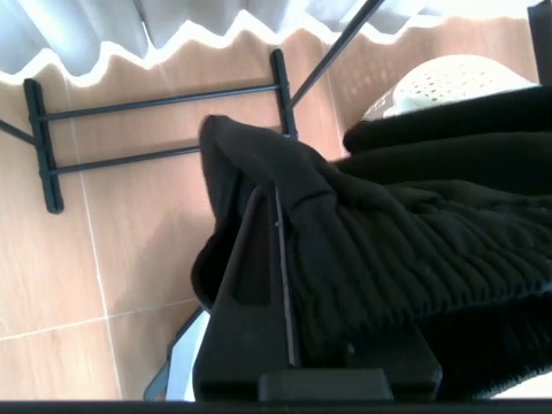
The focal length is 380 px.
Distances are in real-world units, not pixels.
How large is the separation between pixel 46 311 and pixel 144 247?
33.1cm

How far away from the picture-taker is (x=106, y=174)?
1.142 metres

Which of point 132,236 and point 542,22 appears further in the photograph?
point 542,22

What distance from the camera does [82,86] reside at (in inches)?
44.82

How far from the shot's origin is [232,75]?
1.231 m

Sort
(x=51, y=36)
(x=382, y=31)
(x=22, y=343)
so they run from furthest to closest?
(x=382, y=31) > (x=22, y=343) > (x=51, y=36)

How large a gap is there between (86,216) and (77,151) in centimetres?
20.3

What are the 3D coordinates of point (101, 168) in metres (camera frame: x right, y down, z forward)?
(-0.536, -0.119, 1.140)

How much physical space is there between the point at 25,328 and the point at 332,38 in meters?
1.327

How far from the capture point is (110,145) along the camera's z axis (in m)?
1.147

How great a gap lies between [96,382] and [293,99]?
101.7 centimetres

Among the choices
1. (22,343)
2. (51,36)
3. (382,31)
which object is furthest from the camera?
(382,31)

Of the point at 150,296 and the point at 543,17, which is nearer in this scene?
the point at 150,296

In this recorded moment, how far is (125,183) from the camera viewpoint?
1152 millimetres

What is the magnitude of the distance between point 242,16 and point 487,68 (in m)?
0.714

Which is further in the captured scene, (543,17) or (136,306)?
(543,17)

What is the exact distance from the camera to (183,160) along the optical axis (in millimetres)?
1190

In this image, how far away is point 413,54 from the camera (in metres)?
1.369

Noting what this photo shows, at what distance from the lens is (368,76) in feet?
4.358

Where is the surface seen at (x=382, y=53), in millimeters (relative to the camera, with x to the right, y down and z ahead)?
(377, -547, 1344)

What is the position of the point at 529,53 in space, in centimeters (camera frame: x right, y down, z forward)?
(97.5, -59.2, 146.3)

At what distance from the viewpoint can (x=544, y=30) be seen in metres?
1.418

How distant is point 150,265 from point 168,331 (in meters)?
0.212
